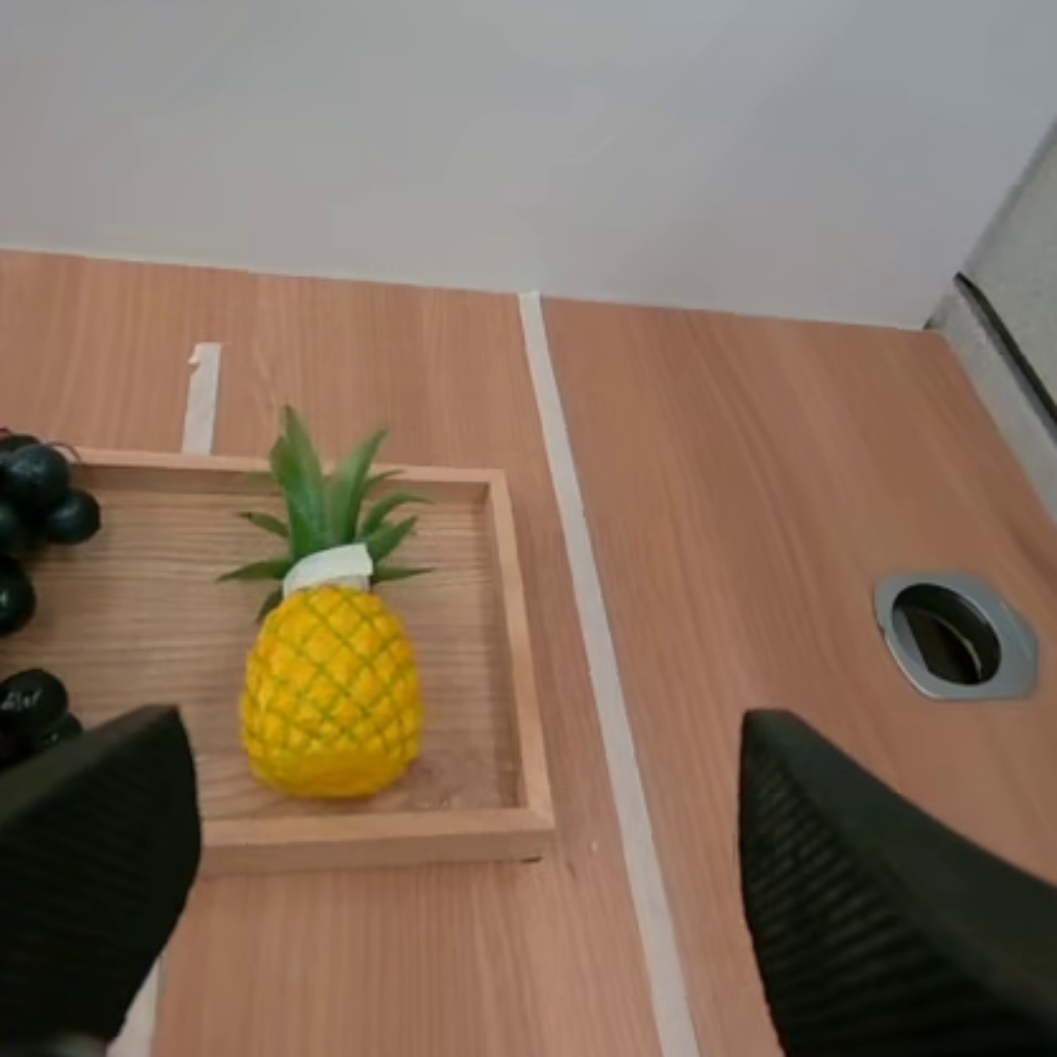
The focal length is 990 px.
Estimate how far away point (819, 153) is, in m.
0.52
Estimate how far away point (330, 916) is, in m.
0.32
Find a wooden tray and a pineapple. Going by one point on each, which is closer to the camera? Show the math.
Wooden tray: at (135, 627), depth ~ 35.5 cm
Pineapple: at (333, 685), depth ~ 29.7 cm
Depths: 29.7 < 35.5
Closer to the camera: pineapple
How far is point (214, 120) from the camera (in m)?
0.45
